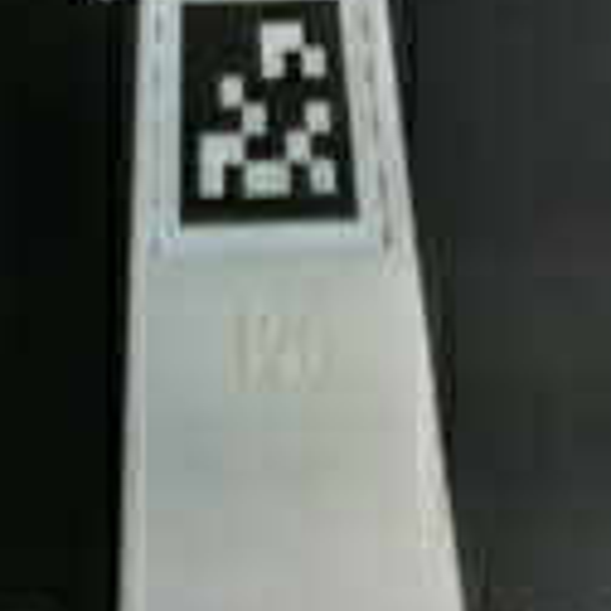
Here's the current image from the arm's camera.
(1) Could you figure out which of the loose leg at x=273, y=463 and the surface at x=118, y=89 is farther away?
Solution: the surface at x=118, y=89
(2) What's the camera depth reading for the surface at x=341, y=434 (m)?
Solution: 0.078 m
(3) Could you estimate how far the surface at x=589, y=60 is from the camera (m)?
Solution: 0.208 m
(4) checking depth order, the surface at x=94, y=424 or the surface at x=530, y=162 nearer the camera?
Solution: the surface at x=94, y=424
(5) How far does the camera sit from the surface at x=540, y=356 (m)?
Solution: 0.185 m
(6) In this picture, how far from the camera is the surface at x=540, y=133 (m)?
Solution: 0.200 m
